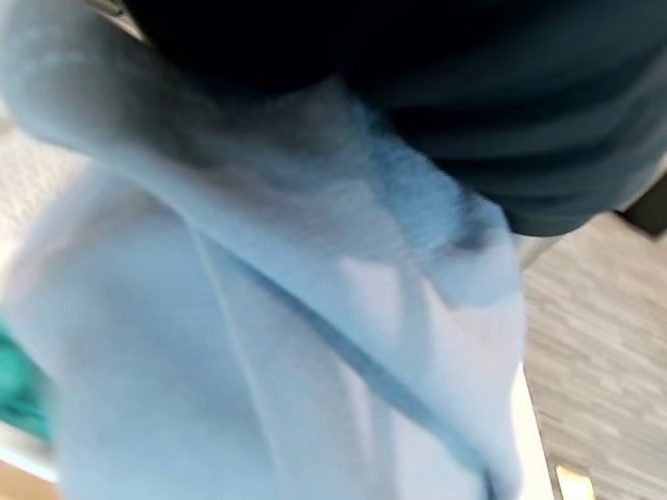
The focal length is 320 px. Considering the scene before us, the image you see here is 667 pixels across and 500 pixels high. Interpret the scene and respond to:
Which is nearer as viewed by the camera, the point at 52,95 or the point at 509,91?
the point at 509,91

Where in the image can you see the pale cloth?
(262, 345)

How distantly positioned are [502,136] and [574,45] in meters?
0.021

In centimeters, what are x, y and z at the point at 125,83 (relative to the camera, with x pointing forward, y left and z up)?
(8.6, 5.7, 4.9)

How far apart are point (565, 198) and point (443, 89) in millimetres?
44

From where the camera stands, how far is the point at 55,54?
84mm

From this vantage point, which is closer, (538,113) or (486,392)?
(538,113)

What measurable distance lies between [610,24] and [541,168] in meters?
0.032

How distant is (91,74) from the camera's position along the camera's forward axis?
3.36 inches

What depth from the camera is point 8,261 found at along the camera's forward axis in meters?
0.119

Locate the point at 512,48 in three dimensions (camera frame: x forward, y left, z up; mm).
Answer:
(52, -27, 35)

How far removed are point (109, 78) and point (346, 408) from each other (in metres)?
0.110

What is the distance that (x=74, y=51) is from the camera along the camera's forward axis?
3.33 inches

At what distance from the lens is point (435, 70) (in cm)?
6.0

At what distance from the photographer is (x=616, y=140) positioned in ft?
0.214

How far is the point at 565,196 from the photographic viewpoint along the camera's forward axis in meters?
0.081

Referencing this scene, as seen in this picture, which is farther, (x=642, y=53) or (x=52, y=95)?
(x=52, y=95)

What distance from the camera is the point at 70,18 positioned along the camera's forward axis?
83mm
